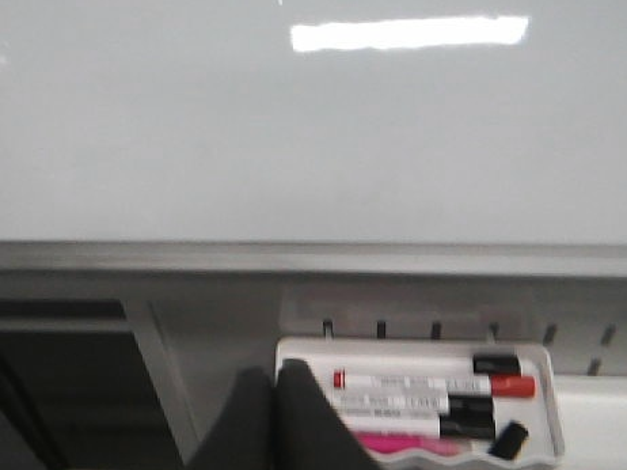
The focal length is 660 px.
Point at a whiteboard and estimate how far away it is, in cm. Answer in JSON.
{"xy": [116, 83], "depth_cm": 37.7}
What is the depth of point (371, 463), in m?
0.08
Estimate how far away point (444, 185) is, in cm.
37.0
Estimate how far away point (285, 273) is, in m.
0.39
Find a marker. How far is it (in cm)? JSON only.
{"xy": [481, 385], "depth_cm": 48.2}
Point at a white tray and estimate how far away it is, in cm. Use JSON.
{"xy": [402, 357], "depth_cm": 50.1}
